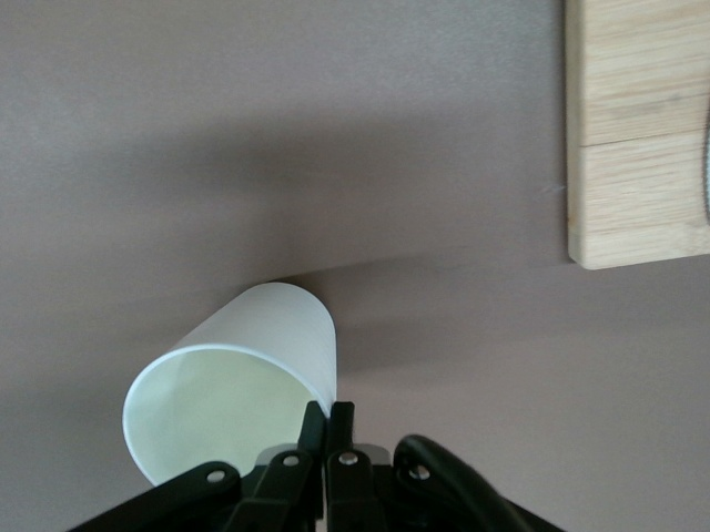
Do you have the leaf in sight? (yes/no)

no

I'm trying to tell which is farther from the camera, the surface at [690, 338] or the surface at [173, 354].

the surface at [690, 338]

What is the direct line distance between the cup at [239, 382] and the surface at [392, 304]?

0.082 metres

